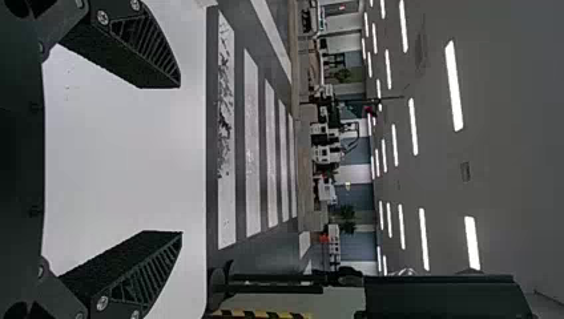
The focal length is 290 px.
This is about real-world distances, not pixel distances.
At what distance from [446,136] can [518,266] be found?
2.225 meters

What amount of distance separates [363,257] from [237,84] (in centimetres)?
1151.6

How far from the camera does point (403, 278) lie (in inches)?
58.48

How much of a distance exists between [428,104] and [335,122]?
16.552 ft

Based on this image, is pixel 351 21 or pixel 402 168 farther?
pixel 351 21

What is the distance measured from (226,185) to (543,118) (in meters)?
2.747

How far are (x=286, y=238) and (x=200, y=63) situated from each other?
192.44 inches

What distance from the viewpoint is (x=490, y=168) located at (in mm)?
3213

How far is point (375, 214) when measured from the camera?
12591mm

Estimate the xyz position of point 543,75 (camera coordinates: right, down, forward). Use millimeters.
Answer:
(2073, -673, 2315)

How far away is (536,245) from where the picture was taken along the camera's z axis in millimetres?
2493

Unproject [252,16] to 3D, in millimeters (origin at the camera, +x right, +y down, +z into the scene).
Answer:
(-468, -1927, 3907)

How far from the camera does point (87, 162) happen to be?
0.396 metres

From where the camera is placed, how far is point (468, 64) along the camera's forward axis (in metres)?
3.613

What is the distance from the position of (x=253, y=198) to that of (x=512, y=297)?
2.620m

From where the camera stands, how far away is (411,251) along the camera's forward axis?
23.471 feet

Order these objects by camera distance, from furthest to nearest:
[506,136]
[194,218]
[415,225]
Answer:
[415,225] > [506,136] > [194,218]

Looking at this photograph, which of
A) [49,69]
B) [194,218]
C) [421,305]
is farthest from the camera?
[421,305]

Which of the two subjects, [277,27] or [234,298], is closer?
[234,298]

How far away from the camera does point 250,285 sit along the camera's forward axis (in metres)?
2.243

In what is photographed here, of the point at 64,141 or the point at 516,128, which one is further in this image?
the point at 516,128

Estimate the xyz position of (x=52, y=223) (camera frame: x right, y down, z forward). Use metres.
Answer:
(-0.281, 0.079, 0.344)

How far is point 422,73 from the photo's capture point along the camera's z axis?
18.317 feet
